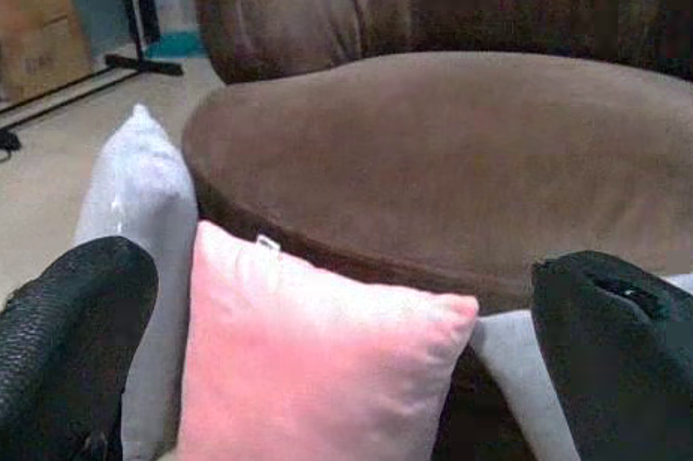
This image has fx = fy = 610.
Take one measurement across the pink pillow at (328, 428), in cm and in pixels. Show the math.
True span ≈ 23.5 cm
Endpoints: (182, 394), (430, 452)
Span in pixels = √((430 − 182)² + (452 − 394)²) = 255 px
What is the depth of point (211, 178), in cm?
67.6
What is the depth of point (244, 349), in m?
0.521
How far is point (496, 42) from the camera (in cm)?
90.9
